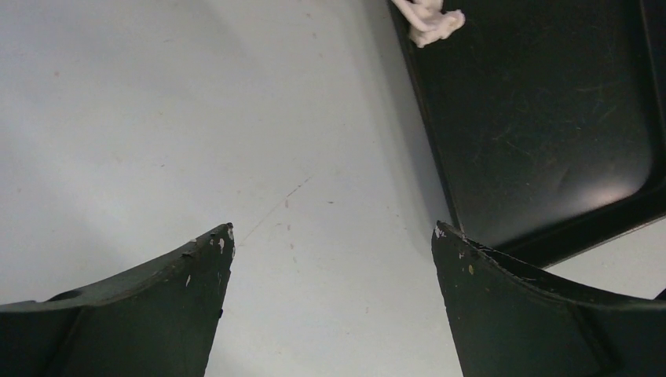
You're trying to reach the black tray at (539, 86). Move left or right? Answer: Right
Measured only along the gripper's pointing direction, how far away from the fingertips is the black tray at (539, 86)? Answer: 16.9 cm
